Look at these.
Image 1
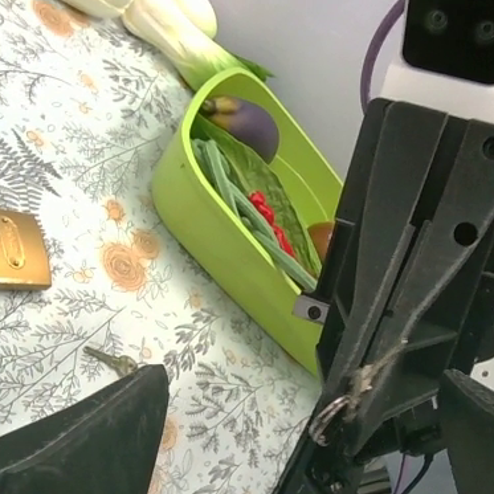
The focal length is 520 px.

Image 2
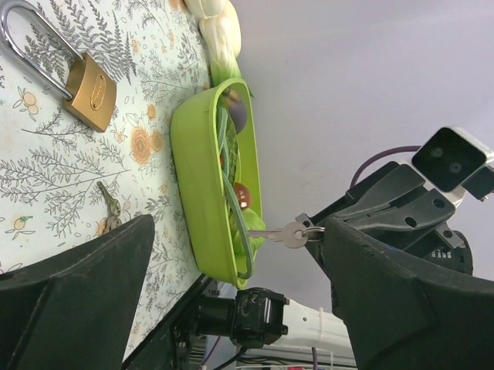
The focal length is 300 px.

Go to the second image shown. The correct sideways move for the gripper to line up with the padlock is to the left.
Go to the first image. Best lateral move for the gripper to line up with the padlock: left.
